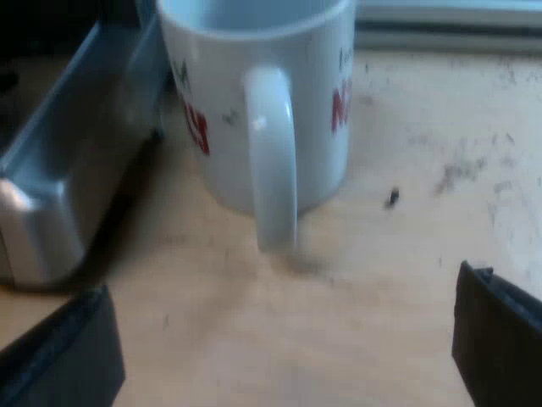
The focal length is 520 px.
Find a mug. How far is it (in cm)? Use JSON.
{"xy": [255, 128], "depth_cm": 17.7}
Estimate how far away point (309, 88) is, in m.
0.203
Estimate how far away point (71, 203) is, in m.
0.211
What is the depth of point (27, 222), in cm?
20.1
